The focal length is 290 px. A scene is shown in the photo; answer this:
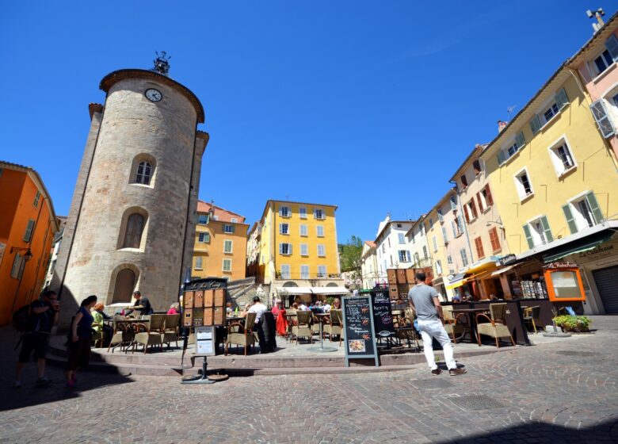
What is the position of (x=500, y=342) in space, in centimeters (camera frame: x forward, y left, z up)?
(751, -489, -307)

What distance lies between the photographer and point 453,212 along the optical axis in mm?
24672

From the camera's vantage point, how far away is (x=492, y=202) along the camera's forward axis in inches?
776

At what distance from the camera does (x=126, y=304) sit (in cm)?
1471

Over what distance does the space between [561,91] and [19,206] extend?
31153 millimetres

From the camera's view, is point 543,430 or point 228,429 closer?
point 543,430

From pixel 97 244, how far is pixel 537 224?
23.8m

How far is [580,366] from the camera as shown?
4.88 meters

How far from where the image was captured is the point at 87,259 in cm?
1495

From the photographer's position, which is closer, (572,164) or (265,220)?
(572,164)

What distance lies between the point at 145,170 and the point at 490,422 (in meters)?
19.5

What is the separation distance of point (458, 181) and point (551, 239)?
32.0 feet

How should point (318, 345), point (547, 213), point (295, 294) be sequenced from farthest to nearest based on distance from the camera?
point (295, 294)
point (547, 213)
point (318, 345)

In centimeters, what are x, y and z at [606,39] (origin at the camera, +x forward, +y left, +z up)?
(1257, -1272, 781)

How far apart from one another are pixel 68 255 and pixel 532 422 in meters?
19.8

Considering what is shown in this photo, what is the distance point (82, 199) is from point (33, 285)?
43.9 feet

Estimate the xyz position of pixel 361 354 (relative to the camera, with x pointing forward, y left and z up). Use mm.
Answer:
(6164, -1104, -2782)

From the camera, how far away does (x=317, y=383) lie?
5211mm

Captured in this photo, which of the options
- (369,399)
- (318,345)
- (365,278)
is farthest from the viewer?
(365,278)

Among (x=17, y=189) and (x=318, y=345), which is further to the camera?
(x=17, y=189)

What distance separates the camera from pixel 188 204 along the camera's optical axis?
67.4 feet

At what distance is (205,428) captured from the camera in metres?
3.38

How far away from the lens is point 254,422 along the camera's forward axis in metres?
3.50
